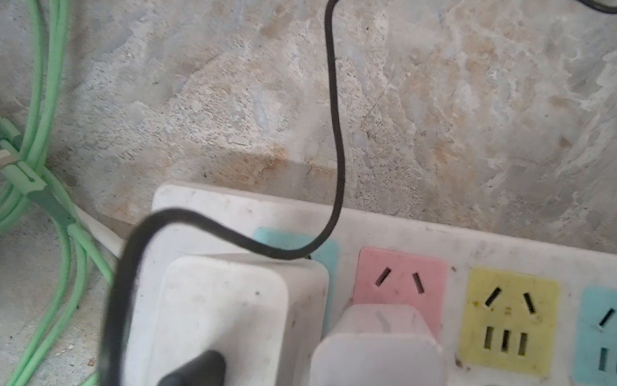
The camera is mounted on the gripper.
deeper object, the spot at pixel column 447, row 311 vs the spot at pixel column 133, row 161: spot at pixel column 133, row 161
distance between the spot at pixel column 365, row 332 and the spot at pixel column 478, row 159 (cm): 11.7
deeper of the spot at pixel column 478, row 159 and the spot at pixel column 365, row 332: spot at pixel column 478, row 159
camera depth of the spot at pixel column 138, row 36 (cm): 20.8
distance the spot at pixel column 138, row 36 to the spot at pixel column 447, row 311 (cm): 19.0
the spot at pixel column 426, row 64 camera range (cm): 17.3
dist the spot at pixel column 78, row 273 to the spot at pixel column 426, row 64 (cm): 18.3
